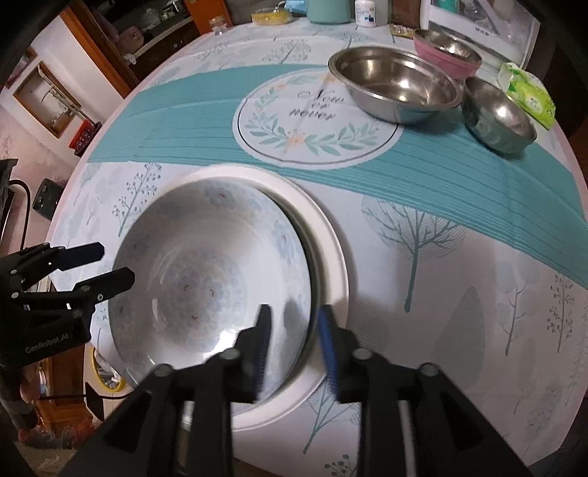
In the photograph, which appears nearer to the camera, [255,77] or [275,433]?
[275,433]

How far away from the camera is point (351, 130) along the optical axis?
202 mm

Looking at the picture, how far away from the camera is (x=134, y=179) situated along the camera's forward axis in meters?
0.237

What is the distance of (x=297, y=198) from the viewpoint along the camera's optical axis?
16.6cm

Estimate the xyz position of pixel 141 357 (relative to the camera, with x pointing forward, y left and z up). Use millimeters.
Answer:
(140, 128, -88)

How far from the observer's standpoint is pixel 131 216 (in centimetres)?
21.8

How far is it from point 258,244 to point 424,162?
0.571 ft

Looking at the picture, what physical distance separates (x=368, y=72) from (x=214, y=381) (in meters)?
0.327

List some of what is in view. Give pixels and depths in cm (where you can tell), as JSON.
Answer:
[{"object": "large plain white plate", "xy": [330, 257], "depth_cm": 15.0}, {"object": "wide steel bowl", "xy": [397, 87], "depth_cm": 20.7}, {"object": "smaller steel bowl", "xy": [495, 117]}, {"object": "shallow white bowl", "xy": [206, 271], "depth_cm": 16.4}, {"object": "round table", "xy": [459, 293], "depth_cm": 14.3}, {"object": "pink bowl", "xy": [445, 55]}]

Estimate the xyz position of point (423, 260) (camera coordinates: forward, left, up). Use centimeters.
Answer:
(15.5, -10.1, -0.6)

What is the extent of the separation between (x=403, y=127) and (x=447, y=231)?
0.123 m

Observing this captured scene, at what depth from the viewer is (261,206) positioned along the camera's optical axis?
14.9cm

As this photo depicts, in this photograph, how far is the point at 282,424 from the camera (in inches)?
5.32

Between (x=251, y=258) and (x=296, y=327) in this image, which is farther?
(x=251, y=258)

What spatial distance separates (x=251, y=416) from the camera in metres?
0.124

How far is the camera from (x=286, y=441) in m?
0.130

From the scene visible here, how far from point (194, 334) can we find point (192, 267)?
0.053 meters

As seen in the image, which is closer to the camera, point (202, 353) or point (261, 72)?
point (202, 353)
